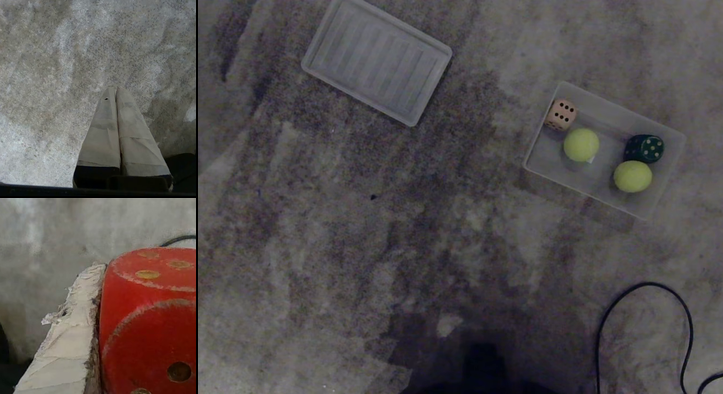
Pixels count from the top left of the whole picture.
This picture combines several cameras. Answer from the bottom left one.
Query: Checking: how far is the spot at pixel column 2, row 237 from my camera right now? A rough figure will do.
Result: 53 cm
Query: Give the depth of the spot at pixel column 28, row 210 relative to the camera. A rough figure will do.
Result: 51 cm
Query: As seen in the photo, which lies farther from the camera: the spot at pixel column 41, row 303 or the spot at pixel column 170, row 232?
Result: The spot at pixel column 41, row 303
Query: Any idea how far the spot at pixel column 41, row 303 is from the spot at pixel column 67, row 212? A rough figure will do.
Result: 17 cm
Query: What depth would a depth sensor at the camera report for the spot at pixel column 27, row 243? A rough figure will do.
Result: 53 cm
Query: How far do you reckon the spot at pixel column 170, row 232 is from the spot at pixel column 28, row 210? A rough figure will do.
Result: 23 cm
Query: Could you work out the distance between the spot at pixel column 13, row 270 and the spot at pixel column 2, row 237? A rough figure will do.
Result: 6 cm
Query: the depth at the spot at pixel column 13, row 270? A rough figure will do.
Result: 55 cm
